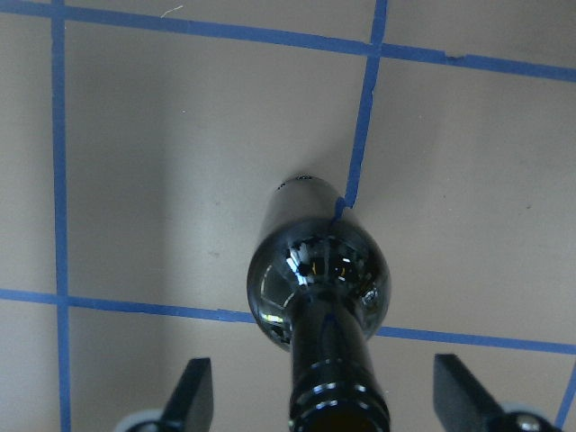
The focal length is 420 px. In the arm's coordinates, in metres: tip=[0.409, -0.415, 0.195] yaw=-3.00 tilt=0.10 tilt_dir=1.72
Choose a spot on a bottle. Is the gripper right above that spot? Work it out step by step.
Bottle: pixel (319, 271)
Where the gripper would land: (303, 233)
Gap right in the picture ≈ 0.002 m
Gap up in the picture ≈ 0.028 m (measured parallel to the ground, though from here the point appears below the landing spot)
Picture right, in the arm's axes = (cos(yaw), sin(yaw)) = (cos(-3.00), sin(-3.00)) = (-0.990, -0.141)
Picture up, in the arm's axes = (-sin(yaw), cos(yaw)) = (0.141, -0.990)
Move = gap right · picture right + gap up · picture up = 0.002 · (-0.990, -0.141) + 0.028 · (0.141, -0.990) = (0.002, -0.028) m
Goal = tip + move = (0.409, -0.415) + (0.002, -0.028) = (0.411, -0.443) m
Length of the move = √(0.002² + (-0.028)²) = 0.028 m
Lined up (within 0.02 m)? 0.028 ≥ 0.02, so no
